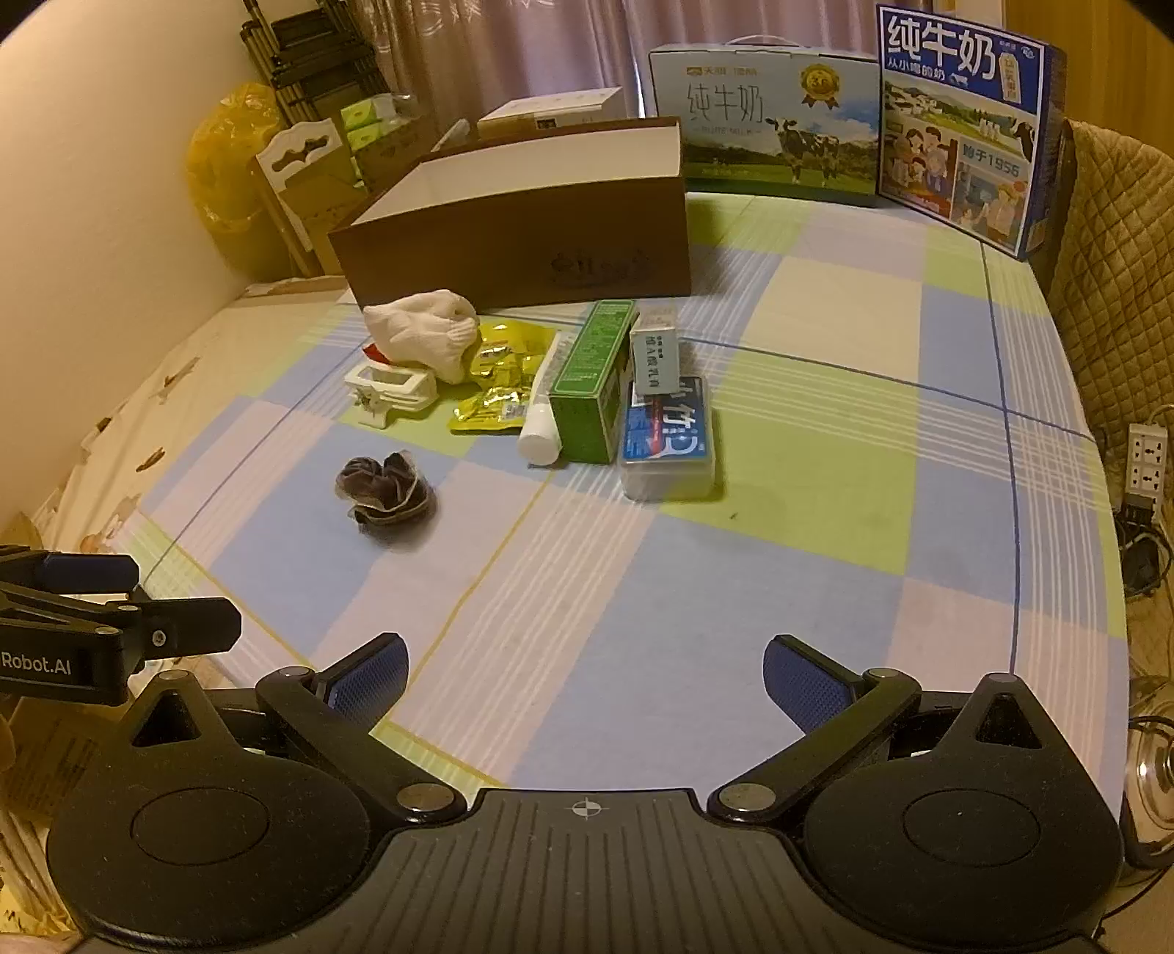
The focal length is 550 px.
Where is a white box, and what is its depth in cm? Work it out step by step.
Position in the image: (654, 332)
Edges: (631, 351), (678, 349)
Span in the image = √((678 - 631)² + (351 - 349)²) = 47 px
Physical span ≈ 2.7 cm
Depth = focal length · physical span / span in the image = 550 · 2.7 / 47 = 31.6 cm
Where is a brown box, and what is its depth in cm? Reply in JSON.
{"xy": [577, 213], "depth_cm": 40.3}
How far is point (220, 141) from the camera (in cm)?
102.6
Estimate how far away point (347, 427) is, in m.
0.420
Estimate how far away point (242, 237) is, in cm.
131.3
